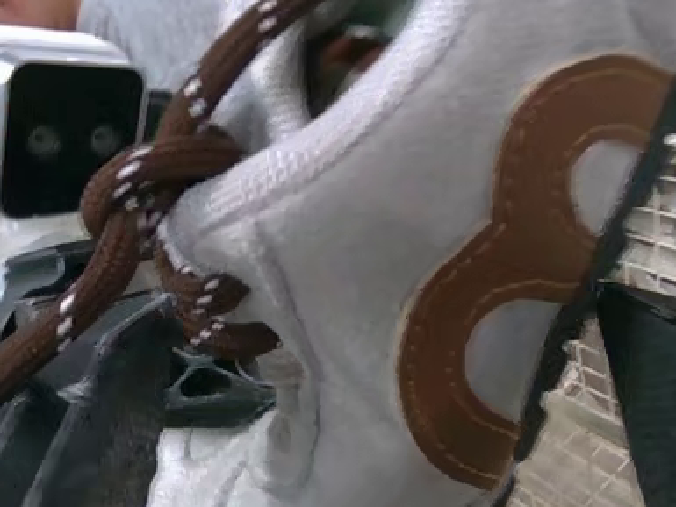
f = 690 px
Figure out the depth difference between the spot at (x=107, y=85) and the closer spot at (x=271, y=271)
I need it in centimeters. A rough figure will do. -> 11
From the viewpoint of this shot, is the spot at (x=429, y=71) under 20 centimetres away? -> yes
Quick one: depth of the spot at (x=604, y=99) in centimeters? A rough figure will do. -> 8
What's the distance from my viewpoint to the spot at (x=374, y=365) in centimeters? A rough figure will do. -> 9
If I'm looking through this camera, how far away is the spot at (x=271, y=455) in centimeters? A rough figure will do. -> 10
